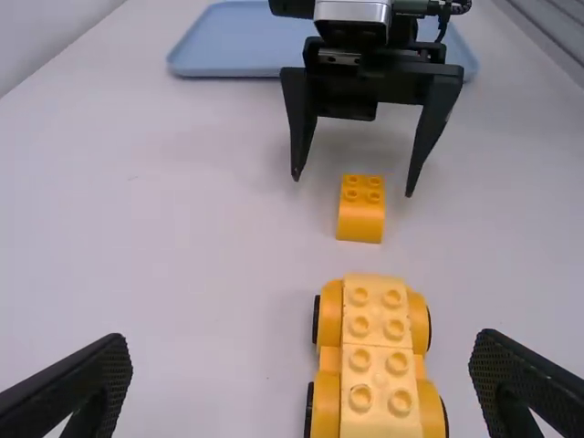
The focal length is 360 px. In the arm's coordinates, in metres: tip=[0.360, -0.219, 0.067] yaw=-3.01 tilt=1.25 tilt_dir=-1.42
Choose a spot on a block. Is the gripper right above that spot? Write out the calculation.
Block: pixel (360, 209)
Where the gripper would land: (314, 433)
Gap right in the image ≈ 0.035 m
Gap up in the image ≈ 0.138 m
Image right, in the arm's axes = (cos(yaw), sin(yaw)) = (cos(-3.01), sin(-3.01)) = (-0.991, -0.131)
Image up, in the arm's axes = (-sin(yaw), cos(yaw)) = (0.131, -0.991)
Move = gap right * image right + gap up * image up = 0.035 * (-0.991, -0.131) + 0.138 * (0.131, -0.991) = (-0.017, -0.141) m
Goal = tip + move = (0.360, -0.219) + (-0.017, -0.141) = (0.343, -0.360) m
Length of the move = sqrt((-0.017)^2 + (-0.141)^2) = 0.142 m
Lined up (within 0.02 m)? 0.142 >= 0.02, so no
